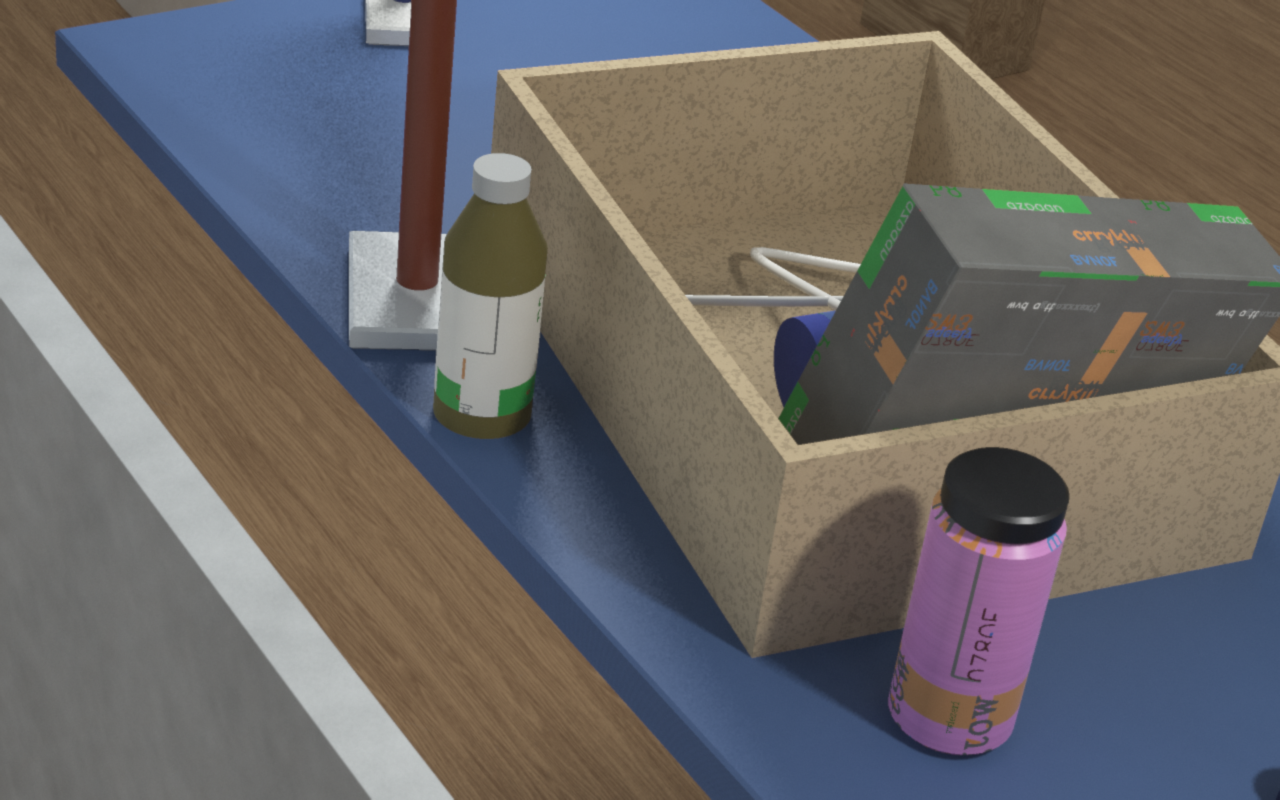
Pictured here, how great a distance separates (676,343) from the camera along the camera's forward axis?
1159mm

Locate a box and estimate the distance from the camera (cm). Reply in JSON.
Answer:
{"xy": [1032, 308], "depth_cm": 107.4}

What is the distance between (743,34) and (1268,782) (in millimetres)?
797

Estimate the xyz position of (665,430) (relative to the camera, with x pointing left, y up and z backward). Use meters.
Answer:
(-0.013, -0.016, -1.188)

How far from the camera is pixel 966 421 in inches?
43.36

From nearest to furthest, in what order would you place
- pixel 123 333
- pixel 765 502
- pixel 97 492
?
pixel 97 492
pixel 765 502
pixel 123 333

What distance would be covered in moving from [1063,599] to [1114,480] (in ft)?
0.245

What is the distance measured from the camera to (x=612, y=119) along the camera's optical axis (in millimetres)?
1390

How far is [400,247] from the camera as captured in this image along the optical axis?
1.330 metres

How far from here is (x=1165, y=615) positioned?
118.8cm

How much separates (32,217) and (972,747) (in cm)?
232.5

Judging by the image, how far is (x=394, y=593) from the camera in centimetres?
256.7

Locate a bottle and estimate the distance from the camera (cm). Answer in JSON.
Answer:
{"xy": [490, 305], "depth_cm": 120.2}

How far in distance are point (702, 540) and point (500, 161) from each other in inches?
8.81

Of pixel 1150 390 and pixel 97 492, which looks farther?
pixel 1150 390

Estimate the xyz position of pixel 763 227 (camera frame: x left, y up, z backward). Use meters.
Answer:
(-0.079, 0.111, -1.468)

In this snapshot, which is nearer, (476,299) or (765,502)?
(765,502)

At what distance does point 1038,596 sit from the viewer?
1.031 metres

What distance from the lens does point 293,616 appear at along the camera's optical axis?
0.686 m
